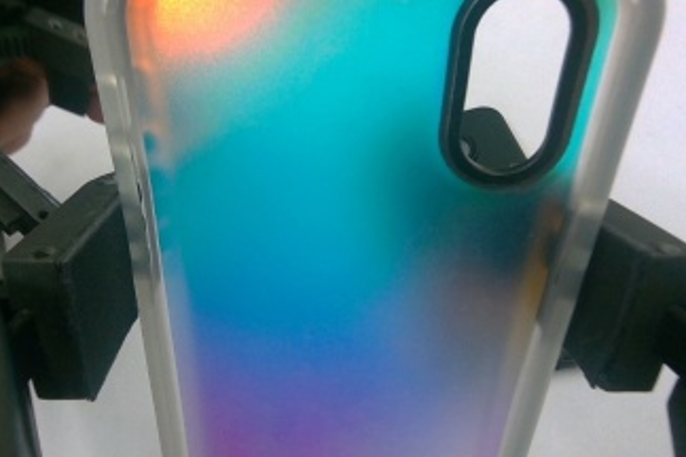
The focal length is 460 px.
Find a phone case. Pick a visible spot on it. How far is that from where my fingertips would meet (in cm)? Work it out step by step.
Where the fingertips would meet: at (329, 229), depth ~ 11.2 cm
Phone case: at (360, 261), depth ~ 8.2 cm
Ahead = object depth - fingertip depth = 8.2 - 11.2 = -3.0 cm
Right of the fingertips ~ 0.3 cm
Down from the fingertips ~ 0.4 cm
Distance = sqrt(ahead**2 + right**2 + down**2) = sqrt((-3.0)**2 + 0.3**2 + 0.4**2) = 3.0 cm
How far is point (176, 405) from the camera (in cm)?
9.6
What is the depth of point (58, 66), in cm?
18.9
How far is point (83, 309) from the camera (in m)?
0.072
